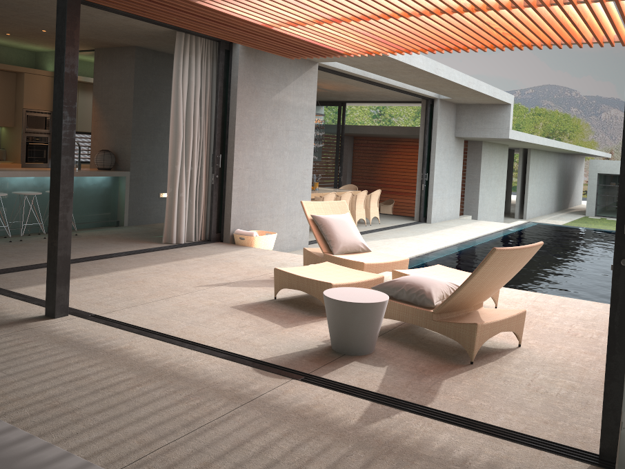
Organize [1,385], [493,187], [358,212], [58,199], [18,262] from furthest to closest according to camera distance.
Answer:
[493,187]
[358,212]
[18,262]
[58,199]
[1,385]

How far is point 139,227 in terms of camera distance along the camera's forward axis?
1002 centimetres

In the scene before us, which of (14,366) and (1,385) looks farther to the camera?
(14,366)

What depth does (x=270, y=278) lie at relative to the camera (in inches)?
265

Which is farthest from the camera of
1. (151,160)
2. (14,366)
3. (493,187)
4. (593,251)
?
(493,187)

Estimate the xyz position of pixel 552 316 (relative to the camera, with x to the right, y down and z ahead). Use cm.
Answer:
(222, 76, 573)

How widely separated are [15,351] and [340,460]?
7.71 feet

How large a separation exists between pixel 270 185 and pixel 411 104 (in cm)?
939

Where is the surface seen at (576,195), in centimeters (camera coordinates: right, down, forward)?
(1590, -236, 3663)

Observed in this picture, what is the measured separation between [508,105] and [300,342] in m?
13.3

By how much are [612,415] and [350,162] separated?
19.4 meters

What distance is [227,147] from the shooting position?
8.87 m

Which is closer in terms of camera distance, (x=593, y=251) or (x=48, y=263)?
(x=48, y=263)

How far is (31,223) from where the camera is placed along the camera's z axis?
8504 mm

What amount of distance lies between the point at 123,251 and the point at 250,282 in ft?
7.15

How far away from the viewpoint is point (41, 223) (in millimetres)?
8905

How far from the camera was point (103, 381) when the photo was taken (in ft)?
11.8

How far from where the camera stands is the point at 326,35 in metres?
6.97

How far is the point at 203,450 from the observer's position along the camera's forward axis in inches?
113

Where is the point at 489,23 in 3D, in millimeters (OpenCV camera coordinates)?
(1787, -2122, 5973)

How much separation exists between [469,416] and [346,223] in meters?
3.86

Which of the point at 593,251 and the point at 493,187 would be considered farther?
the point at 493,187

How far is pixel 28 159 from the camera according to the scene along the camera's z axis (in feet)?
34.8
